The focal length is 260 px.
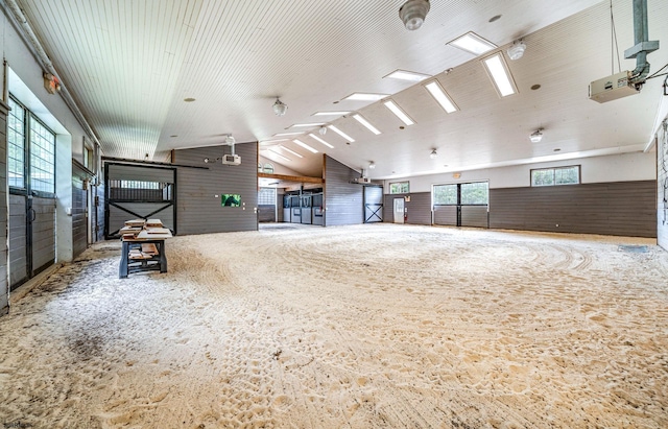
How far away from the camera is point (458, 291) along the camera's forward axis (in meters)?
3.18

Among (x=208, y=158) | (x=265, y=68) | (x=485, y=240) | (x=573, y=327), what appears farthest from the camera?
(x=208, y=158)

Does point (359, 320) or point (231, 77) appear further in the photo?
point (231, 77)

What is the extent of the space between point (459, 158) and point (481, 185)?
2.71 m

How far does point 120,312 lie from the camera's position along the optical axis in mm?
2586

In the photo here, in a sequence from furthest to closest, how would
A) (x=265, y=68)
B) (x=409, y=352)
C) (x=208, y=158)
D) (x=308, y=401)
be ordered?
1. (x=208, y=158)
2. (x=265, y=68)
3. (x=409, y=352)
4. (x=308, y=401)

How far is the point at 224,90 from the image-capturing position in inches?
195

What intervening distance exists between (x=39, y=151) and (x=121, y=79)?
167 centimetres

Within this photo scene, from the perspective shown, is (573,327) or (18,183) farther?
(18,183)

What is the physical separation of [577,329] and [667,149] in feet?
22.0

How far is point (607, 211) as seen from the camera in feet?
30.5

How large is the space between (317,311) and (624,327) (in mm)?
2692

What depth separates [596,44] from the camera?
4.72 meters

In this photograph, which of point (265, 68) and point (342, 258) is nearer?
point (265, 68)

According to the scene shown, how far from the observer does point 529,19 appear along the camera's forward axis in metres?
3.46

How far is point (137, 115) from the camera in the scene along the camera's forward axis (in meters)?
5.85

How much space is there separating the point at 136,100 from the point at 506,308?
690cm

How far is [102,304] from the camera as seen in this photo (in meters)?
2.80

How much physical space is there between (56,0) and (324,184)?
462 inches

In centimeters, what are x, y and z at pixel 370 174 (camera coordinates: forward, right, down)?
(1564, 218, -240)

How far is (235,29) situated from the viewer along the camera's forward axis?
321 centimetres

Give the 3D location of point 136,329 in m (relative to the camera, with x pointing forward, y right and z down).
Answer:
(2.22, -1.70, 0.99)

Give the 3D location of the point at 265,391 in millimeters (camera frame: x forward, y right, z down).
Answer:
(1475, -390, 1012)
